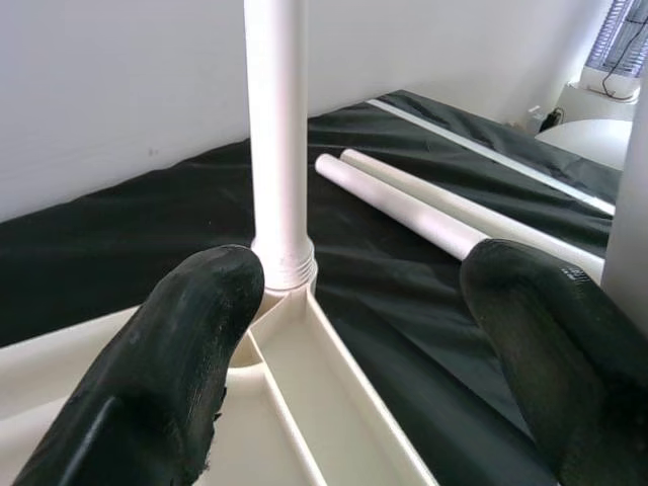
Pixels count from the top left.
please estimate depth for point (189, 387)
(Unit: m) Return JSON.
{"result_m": 0.062}

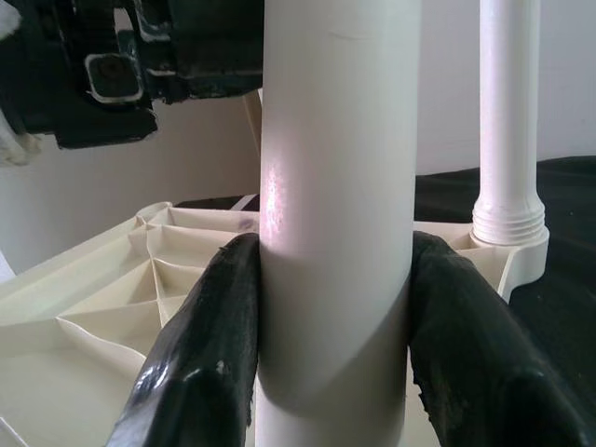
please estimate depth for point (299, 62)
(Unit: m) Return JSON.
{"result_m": 0.071}

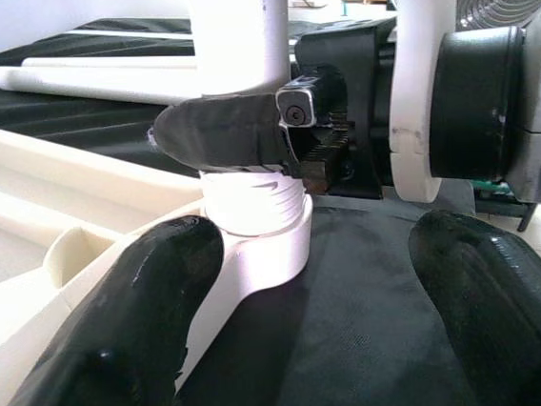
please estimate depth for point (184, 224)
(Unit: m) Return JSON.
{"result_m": 0.091}

